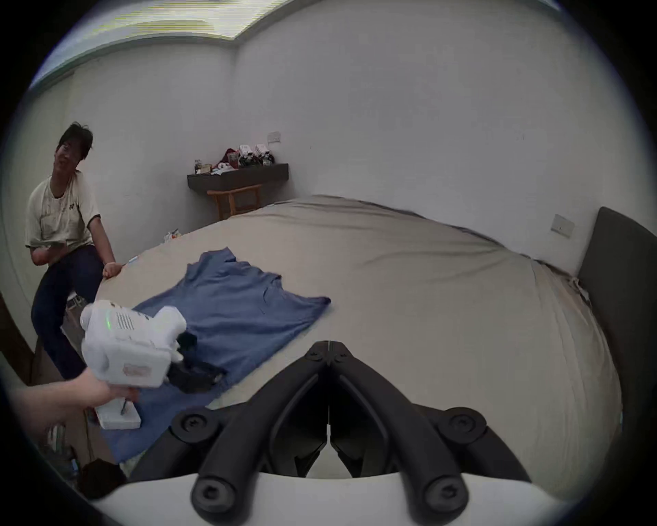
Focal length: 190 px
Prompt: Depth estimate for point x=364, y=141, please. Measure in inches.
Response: 42.3 inches.

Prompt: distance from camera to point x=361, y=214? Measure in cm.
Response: 101.4 centimetres.

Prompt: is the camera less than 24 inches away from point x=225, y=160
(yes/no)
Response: No.

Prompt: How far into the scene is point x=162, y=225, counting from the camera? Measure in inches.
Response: 60.9 inches.

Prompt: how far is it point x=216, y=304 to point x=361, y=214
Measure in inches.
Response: 32.8 inches.

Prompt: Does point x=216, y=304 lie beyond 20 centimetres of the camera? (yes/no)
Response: Yes.

